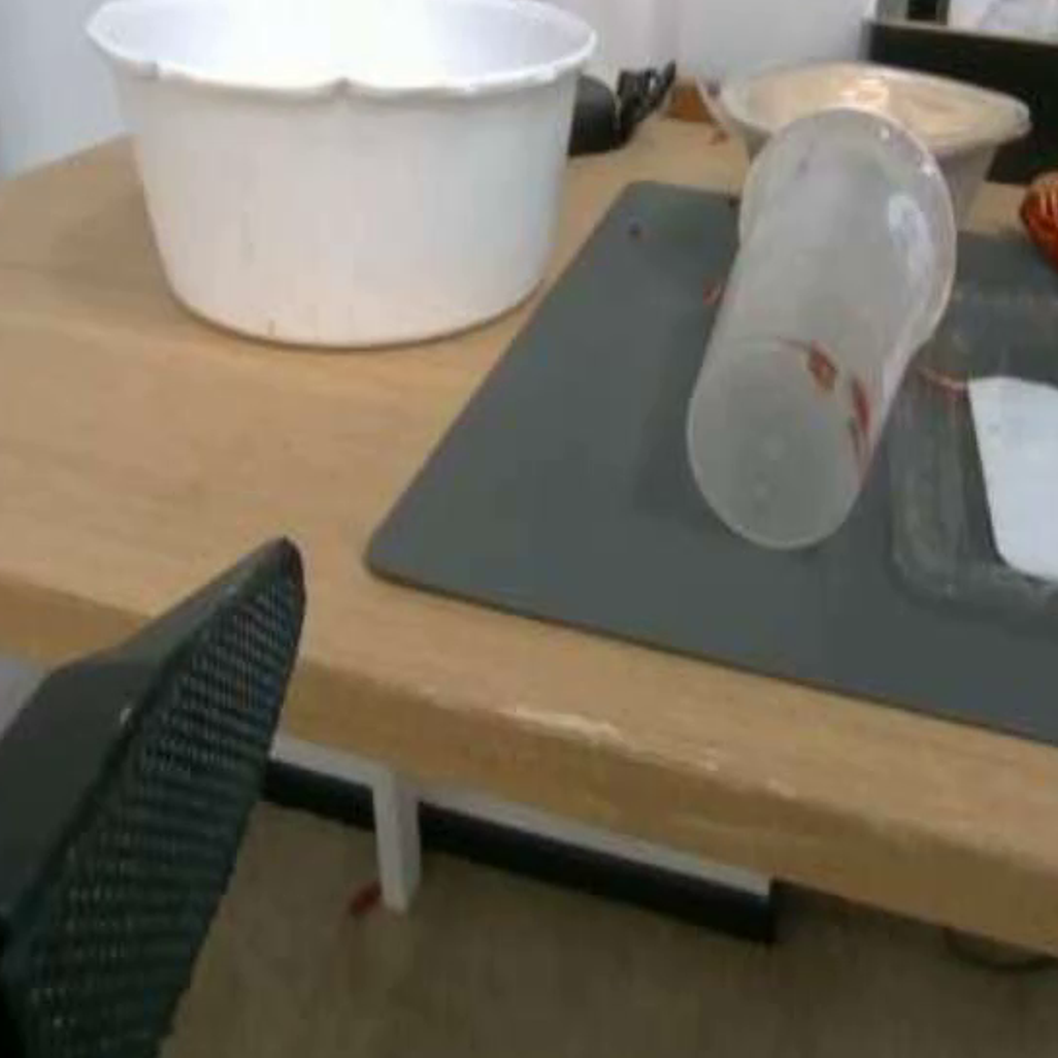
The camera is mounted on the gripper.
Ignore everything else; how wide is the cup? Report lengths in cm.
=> 7 cm
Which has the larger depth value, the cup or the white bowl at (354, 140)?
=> the white bowl
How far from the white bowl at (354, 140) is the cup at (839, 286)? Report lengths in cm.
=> 19 cm
